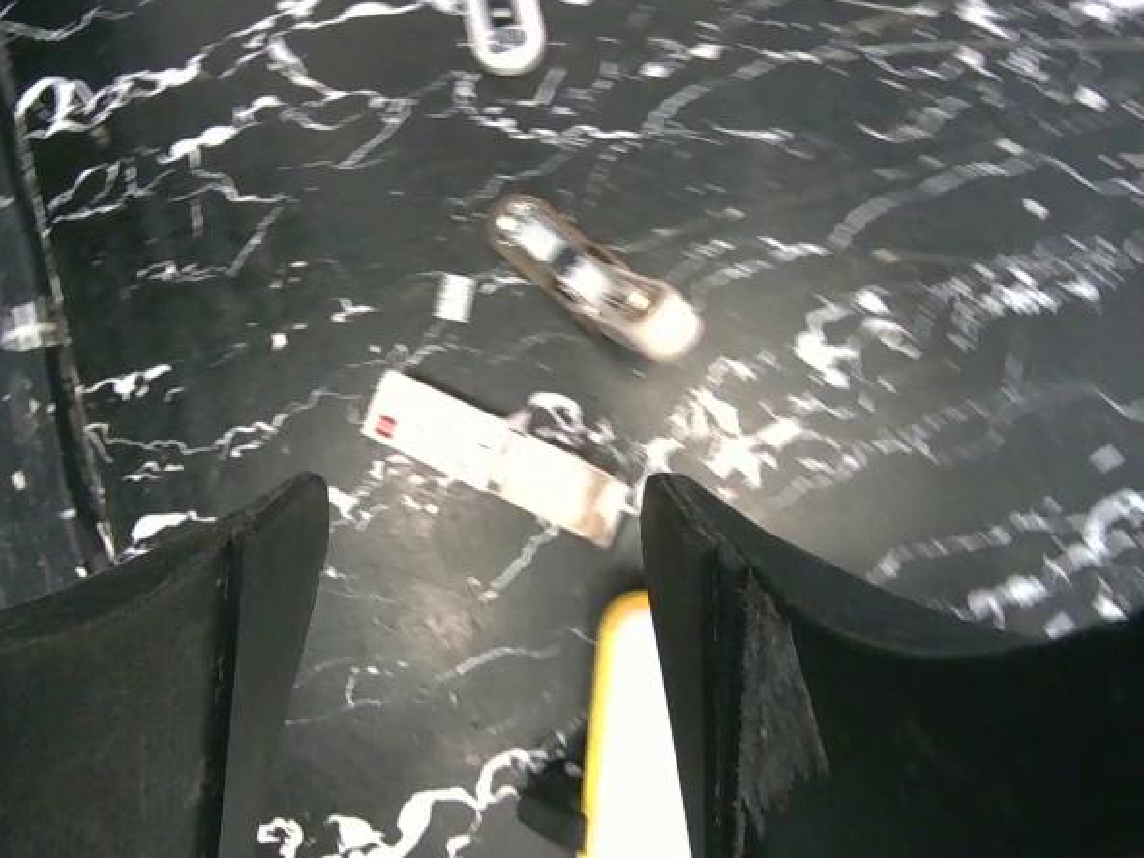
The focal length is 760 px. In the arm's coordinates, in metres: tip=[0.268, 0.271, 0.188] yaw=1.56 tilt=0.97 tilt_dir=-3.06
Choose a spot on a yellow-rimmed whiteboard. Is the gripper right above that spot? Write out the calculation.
Yellow-rimmed whiteboard: at (633, 800)
Where the gripper would land: (543, 476)
Error right in the picture: about 0.034 m
Error up in the picture: about -0.117 m
Picture right, in the arm's axes = (cos(yaw), sin(yaw)) = (cos(1.56), sin(1.56)) = (0.011, 1.000)
Picture up, in the arm's axes = (-sin(yaw), cos(yaw)) = (-1.000, 0.011)
Move = error right * picture right + error up * picture up = 0.034 * (0.011, 1.000) + (-0.117) * (-1.000, 0.011) = (0.117, 0.033) m
Target = tip + move = (0.268, 0.271) + (0.117, 0.033) = (0.385, 0.304) m
Distance to move = sqrt(0.117^2 + 0.033^2) = 0.122 m
Lined up (within 0.02 m)? 0.122 >= 0.02, so no
